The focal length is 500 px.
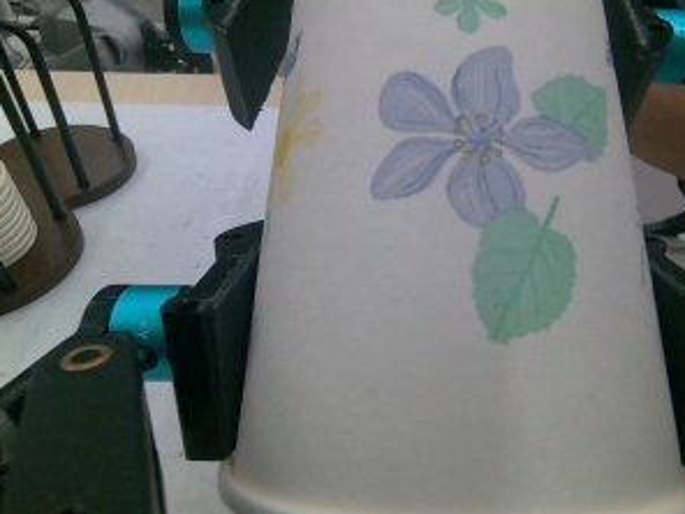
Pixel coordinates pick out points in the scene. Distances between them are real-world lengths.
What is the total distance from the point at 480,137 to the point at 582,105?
1.7 centimetres

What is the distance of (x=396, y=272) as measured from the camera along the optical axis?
6.2 cm

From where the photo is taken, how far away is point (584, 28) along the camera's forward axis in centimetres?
7.2

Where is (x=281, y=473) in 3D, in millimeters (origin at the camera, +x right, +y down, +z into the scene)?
(-7, 27, 64)

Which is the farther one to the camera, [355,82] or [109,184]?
[109,184]

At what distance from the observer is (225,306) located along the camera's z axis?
7.5 cm

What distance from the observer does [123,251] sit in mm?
346

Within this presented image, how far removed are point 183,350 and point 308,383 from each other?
21 mm

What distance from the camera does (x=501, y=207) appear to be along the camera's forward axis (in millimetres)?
63

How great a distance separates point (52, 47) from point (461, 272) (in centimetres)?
225.8

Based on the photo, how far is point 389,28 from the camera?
0.069 m

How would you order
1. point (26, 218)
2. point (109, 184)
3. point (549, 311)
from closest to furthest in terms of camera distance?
point (549, 311) < point (26, 218) < point (109, 184)

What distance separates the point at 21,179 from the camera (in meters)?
0.386

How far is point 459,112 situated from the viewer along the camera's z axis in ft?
0.213

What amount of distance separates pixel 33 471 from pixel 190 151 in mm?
413

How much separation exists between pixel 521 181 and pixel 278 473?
4.8 cm

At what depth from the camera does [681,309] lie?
0.226 ft

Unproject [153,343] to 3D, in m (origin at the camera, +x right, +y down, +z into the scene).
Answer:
(-0.029, 0.013, 0.080)

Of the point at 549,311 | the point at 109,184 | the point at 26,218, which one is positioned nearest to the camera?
the point at 549,311

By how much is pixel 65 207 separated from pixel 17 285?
7.4 cm

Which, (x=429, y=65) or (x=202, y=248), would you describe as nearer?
(x=429, y=65)

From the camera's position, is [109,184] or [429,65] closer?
[429,65]

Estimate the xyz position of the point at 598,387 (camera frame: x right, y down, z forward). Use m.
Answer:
(0.032, 0.016, 0.060)
